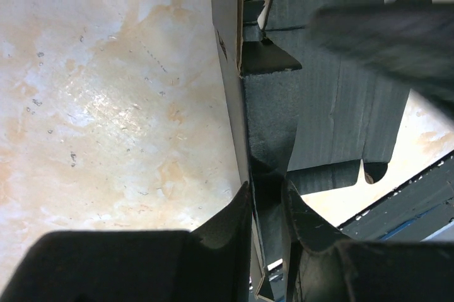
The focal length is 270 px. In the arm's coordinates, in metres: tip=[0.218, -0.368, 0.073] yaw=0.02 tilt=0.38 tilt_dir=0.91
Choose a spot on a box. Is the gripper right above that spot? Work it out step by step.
Box: pixel (330, 120)
Where the gripper would land: (268, 186)
Offset right in the picture ≈ 0.061 m
Offset up in the picture ≈ 0.007 m
Picture right, in the arm's axes = (cos(yaw), sin(yaw)) = (cos(0.02), sin(0.02)) = (1.000, 0.020)
Picture up, in the arm's axes = (-sin(yaw), cos(yaw)) = (-0.020, 1.000)
Move = offset right × picture right + offset up × picture up = 0.061 × (1.000, 0.020) + 0.007 × (-0.020, 1.000) = (0.061, 0.008) m
Goal = tip + move = (0.218, -0.368) + (0.061, 0.008) = (0.279, -0.360) m
Distance to move = √(0.061² + 0.008²) = 0.062 m
Lined up (within 0.02 m)? 0.062 ≥ 0.02, so no
